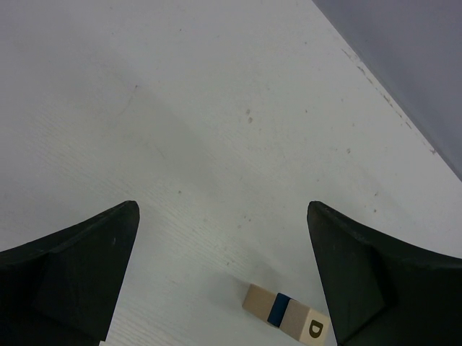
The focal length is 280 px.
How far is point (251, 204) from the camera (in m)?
0.360
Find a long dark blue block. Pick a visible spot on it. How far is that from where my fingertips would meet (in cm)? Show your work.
Where the fingertips would meet: at (220, 221), depth ≈ 14.8 cm
Long dark blue block: at (281, 302), depth ≈ 29.2 cm
Ahead = object depth − fingertip depth = 29.2 − 14.8 = 14.4 cm
Right of the fingertips ≈ 5.6 cm
Down from the fingertips ≈ 10.8 cm
Total distance = √(ahead² + right² + down²) = √(14.4² + 5.6² + 10.8²) = 18.9 cm
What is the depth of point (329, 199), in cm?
42.1
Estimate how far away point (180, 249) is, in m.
0.315
